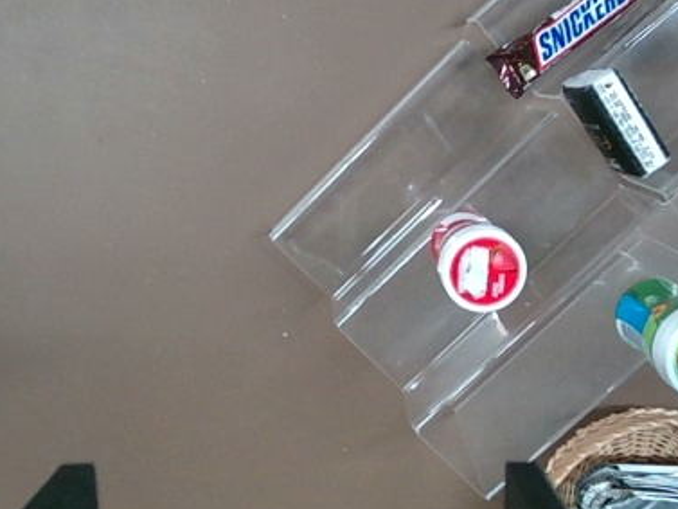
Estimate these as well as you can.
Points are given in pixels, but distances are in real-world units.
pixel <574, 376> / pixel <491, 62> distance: 24.0 cm
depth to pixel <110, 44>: 57.4 cm
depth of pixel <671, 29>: 55.5 cm
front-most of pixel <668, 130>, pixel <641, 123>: pixel <641, 123>
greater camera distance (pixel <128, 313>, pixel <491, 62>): pixel <128, 313>
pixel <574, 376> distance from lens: 52.8 cm
